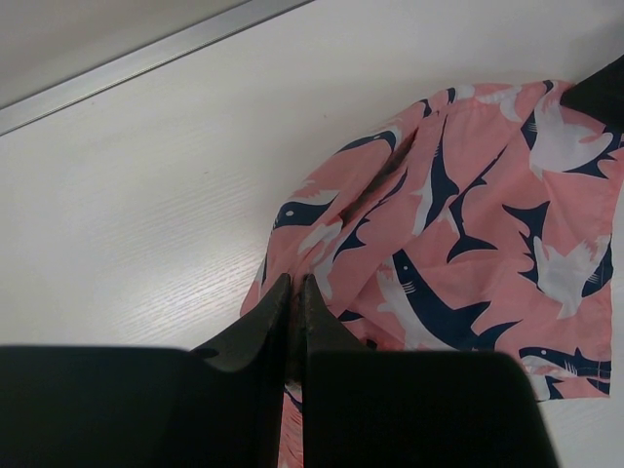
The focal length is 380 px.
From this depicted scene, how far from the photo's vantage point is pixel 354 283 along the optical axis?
0.330 metres

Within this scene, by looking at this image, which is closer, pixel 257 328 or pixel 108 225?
pixel 257 328

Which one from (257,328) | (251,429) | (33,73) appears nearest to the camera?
(251,429)

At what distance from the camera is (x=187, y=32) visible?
0.351 m

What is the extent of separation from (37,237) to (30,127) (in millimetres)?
101

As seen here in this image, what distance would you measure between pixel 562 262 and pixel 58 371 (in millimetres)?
420

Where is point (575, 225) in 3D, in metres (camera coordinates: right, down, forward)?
(0.254, -0.011, 0.365)

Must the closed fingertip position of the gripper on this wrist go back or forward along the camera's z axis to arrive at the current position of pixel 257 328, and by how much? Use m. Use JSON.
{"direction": "back", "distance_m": 0.059}

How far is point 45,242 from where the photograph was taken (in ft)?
1.156

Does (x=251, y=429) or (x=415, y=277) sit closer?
(x=251, y=429)

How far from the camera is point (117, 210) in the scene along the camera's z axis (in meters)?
0.355

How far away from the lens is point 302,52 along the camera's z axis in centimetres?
35.9

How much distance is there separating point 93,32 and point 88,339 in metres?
0.269

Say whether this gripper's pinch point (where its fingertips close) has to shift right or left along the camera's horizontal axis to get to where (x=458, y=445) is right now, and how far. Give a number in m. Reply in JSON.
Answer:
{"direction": "right", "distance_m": 0.017}

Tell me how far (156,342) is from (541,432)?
15.04 inches

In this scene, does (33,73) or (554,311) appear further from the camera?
(554,311)

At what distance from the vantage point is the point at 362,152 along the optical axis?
0.299 metres

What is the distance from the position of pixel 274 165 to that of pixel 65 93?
201 mm

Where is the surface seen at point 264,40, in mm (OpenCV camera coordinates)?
(-44, -184, 356)

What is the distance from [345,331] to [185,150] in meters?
0.312

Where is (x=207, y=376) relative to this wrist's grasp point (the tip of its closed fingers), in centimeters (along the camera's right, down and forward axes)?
(-0.5, -0.2, -11.0)

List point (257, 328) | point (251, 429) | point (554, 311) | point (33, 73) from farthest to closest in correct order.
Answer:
point (554, 311) > point (33, 73) > point (257, 328) > point (251, 429)

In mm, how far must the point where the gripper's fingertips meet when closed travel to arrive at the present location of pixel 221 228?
229

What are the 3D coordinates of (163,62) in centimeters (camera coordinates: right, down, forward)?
(-13.8, -16.2, 35.2)

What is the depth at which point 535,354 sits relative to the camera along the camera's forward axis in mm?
353

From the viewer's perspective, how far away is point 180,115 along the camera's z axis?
0.355m

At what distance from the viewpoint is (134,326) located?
1.185 ft
